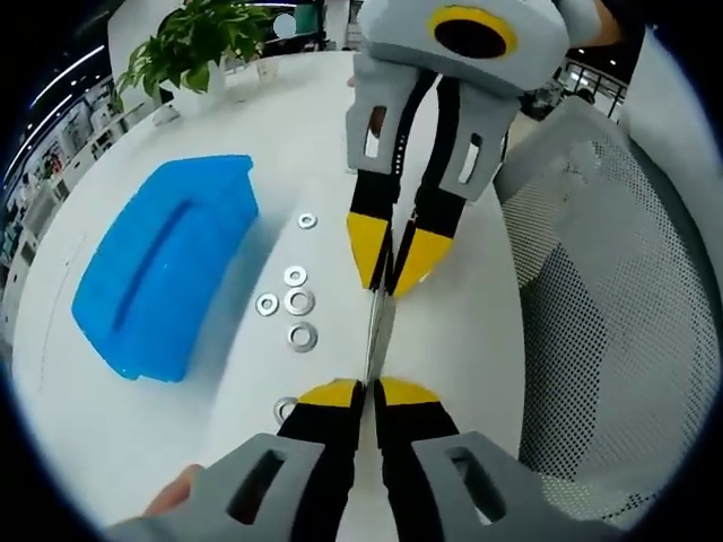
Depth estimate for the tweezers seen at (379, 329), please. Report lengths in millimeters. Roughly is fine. 140mm.
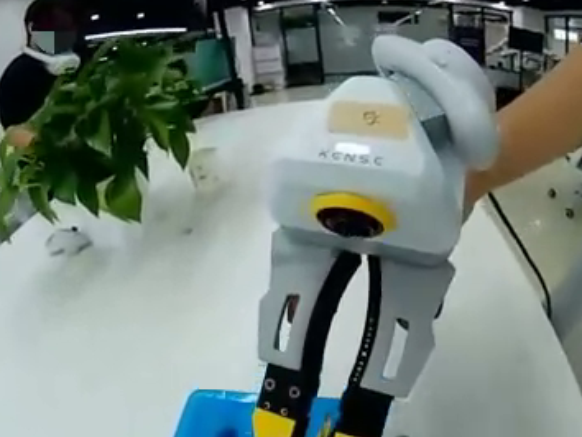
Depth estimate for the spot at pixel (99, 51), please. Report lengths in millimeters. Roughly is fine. 437mm.
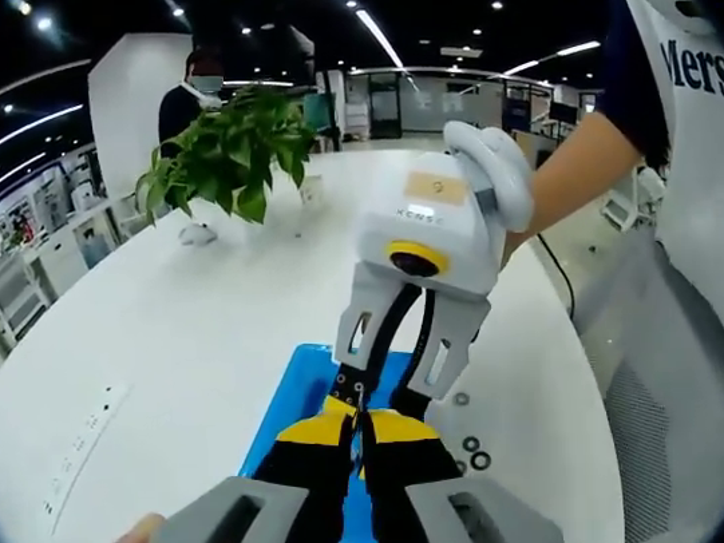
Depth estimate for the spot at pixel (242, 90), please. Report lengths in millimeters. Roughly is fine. 441mm.
